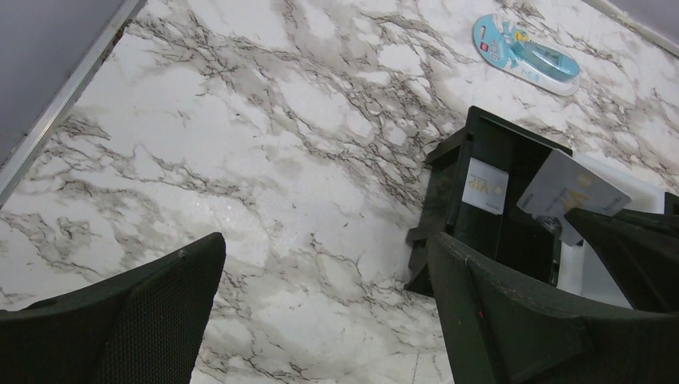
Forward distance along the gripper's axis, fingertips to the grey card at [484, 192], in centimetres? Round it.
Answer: 18 centimetres
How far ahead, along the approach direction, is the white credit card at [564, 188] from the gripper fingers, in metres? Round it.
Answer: 0.08 metres
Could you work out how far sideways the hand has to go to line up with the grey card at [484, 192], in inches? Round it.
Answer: Right: 7 inches
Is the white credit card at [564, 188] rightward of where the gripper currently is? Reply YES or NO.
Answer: YES
